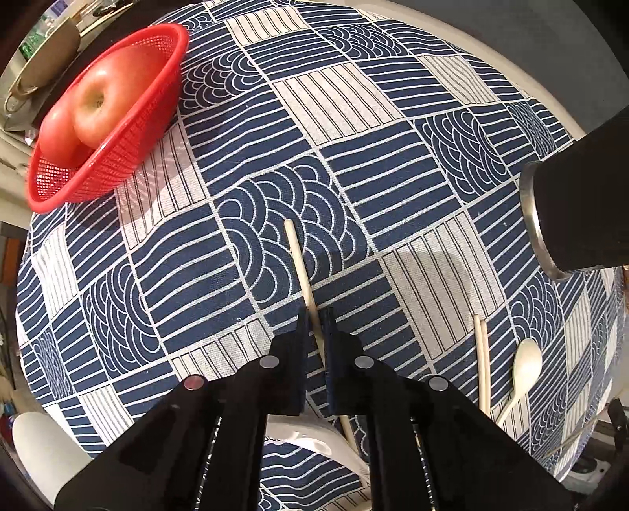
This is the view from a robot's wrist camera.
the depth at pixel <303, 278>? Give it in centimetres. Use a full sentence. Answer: Judging by eye, pixel <303, 278> is 13.1 centimeters from the camera.
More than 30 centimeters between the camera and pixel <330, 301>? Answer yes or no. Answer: No.
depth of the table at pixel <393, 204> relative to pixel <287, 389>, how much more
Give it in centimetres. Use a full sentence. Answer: The camera's distance to the table at pixel <393, 204> is greater than its distance to pixel <287, 389> by 6.7 centimeters.
